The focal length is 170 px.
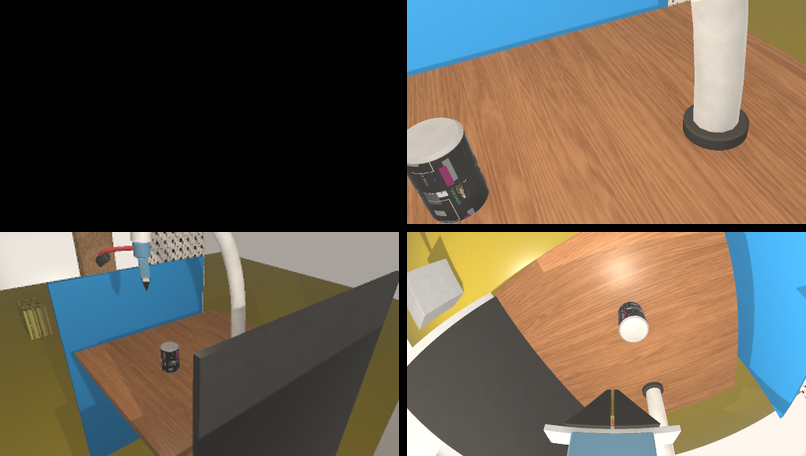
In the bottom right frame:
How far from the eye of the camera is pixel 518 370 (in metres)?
0.633

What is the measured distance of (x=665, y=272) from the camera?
41.2cm

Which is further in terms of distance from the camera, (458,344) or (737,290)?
(737,290)

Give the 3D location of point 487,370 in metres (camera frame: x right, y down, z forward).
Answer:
(-0.425, 0.095, 0.488)

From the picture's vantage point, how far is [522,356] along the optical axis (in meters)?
0.684

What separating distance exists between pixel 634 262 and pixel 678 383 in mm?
512

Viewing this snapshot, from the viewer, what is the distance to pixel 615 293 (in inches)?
17.97

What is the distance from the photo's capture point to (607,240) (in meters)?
0.375

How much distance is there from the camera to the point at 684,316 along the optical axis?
483mm

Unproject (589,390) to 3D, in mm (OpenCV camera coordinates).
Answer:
(-70, 194, 685)

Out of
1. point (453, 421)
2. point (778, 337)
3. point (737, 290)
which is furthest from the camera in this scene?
point (737, 290)

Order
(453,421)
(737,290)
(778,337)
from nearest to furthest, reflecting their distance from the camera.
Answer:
1. (453,421)
2. (778,337)
3. (737,290)

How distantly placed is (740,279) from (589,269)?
636mm

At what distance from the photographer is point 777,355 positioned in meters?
0.409

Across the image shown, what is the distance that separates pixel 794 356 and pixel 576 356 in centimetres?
79.5

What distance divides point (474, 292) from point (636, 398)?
1849 millimetres

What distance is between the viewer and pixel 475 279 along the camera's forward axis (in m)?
1.253

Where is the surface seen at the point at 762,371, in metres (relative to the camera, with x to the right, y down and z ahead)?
(0.741, 0.132, 0.538)

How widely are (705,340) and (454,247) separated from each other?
227.9 centimetres

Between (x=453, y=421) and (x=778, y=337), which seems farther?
(x=778, y=337)

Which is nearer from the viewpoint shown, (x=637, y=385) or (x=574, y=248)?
(x=574, y=248)

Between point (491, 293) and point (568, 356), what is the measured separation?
1374mm

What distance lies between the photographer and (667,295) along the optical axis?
44.9 centimetres
